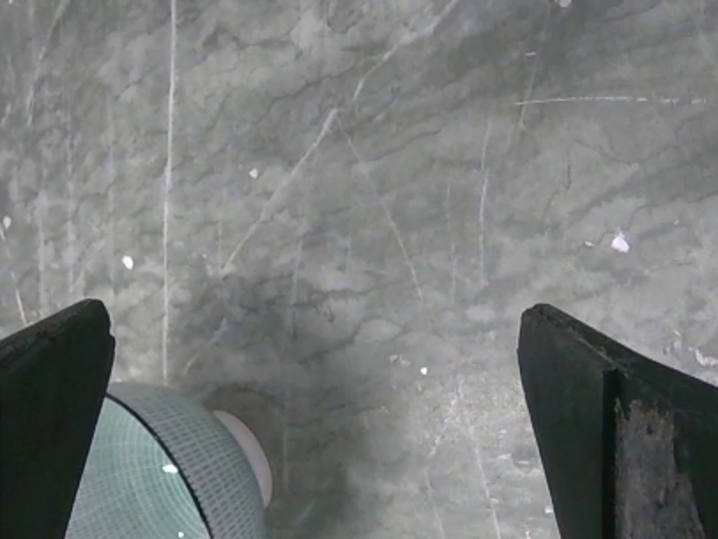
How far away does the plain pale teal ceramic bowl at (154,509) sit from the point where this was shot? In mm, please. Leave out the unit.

313

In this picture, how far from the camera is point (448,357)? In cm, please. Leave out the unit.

22.7

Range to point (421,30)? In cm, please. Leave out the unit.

20.4

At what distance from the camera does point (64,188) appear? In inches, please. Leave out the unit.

13.4

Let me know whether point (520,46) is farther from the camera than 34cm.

No

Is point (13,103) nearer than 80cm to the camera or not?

Yes

